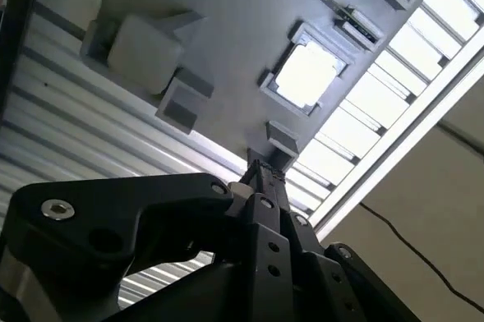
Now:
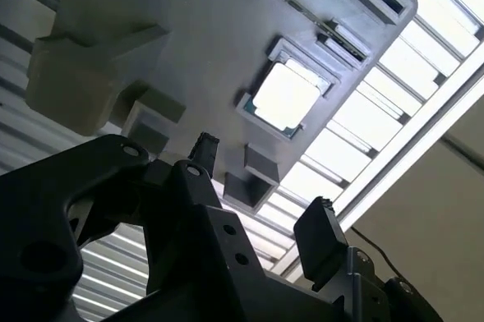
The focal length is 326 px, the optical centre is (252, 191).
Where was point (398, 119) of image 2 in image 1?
[405, 99]
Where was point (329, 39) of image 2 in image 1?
[346, 23]
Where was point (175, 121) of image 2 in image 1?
[208, 96]
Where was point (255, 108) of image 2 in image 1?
[278, 86]
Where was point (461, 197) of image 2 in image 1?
[460, 191]
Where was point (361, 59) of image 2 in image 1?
[374, 41]
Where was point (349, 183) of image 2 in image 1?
[360, 159]
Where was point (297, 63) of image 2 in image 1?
[317, 45]
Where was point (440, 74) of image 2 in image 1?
[443, 57]
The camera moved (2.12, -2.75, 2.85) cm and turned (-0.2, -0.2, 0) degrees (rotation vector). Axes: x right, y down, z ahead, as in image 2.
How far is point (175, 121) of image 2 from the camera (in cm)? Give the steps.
Match in image 1: (208, 96)
Lens distortion: small
Corrected for the turn = (208, 96) rotated by (0.2, 0.2, 0) degrees = (209, 95)
Shift in x = 209 − 175 = 34 px
Pixels from centre = 209 − 252 = -43 px
Depth = (focal length × move right − pixels from centre × move ahead) / shift = (326 × 2.12 − (-43) × 2.85) / 34 = (691.12 − (-122.55)) / 34 = 813.67 / 34 = 23.9 cm
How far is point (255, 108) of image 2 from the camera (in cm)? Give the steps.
Match in image 1: (278, 86)
Lens distortion: small
Corrected for the turn = (278, 86) rotated by (0.2, 0.2, 0) degrees = (279, 85)
Shift in x = 279 − 255 = 24 px
Pixels from centre = 279 − 252 = 27 px
Depth = (focal length × move right − pixels from centre × move ahead) / shift = (326 × 2.12 − 27 × 2.85) / 24 = (691.12 − 76.95) / 24 = 614.17 / 24 = 25.6 cm
